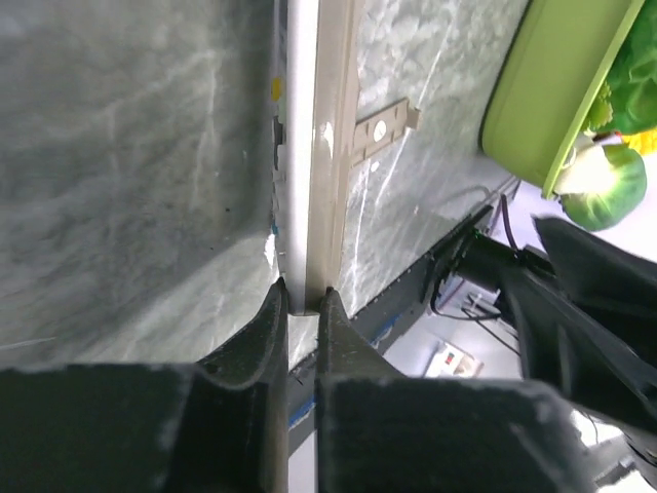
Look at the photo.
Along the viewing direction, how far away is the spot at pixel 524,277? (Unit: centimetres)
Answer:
20.4 cm
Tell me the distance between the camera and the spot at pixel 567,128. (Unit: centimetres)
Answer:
31.5 cm
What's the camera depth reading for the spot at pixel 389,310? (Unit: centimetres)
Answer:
40.2 cm
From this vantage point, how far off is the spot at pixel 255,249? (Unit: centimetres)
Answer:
18.0 cm
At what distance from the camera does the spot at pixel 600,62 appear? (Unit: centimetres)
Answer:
29.0 cm
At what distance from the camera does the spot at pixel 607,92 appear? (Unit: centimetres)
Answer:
29.5 cm
